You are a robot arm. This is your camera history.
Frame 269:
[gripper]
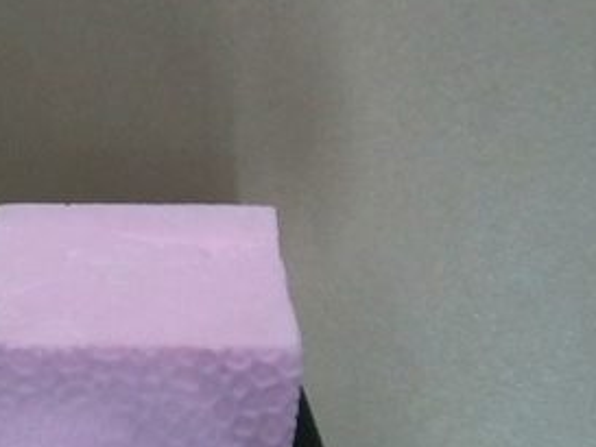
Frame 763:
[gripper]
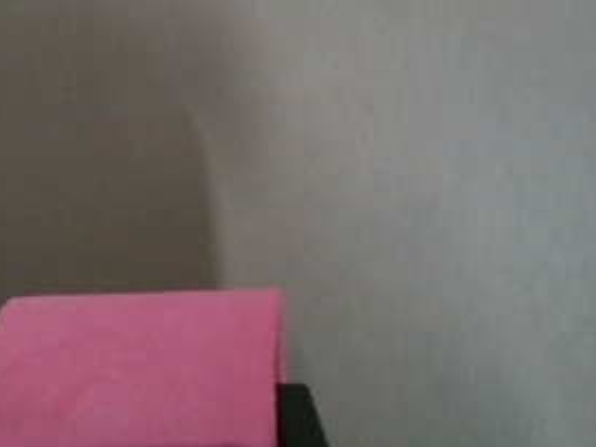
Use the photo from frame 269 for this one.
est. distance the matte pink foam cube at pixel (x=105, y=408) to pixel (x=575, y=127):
5.3 inches
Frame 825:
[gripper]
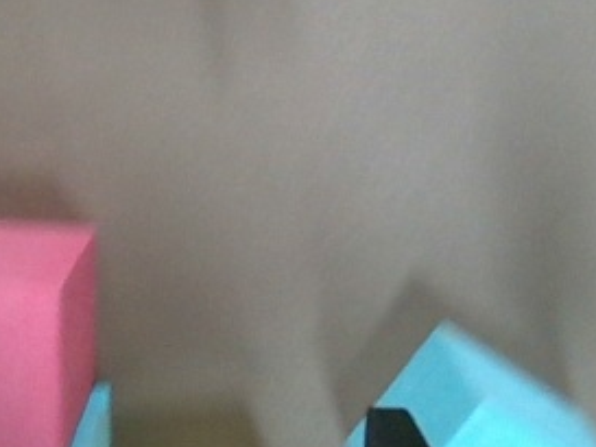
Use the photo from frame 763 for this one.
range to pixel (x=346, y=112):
8.6 inches
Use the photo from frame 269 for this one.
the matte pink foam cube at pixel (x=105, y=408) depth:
4.9 inches
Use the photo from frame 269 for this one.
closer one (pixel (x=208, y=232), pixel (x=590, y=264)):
pixel (x=208, y=232)
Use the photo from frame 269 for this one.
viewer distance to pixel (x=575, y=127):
8.2 inches
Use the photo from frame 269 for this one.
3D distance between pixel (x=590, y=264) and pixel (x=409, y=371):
2.0 inches
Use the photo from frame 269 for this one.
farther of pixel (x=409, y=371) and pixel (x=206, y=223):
pixel (x=409, y=371)
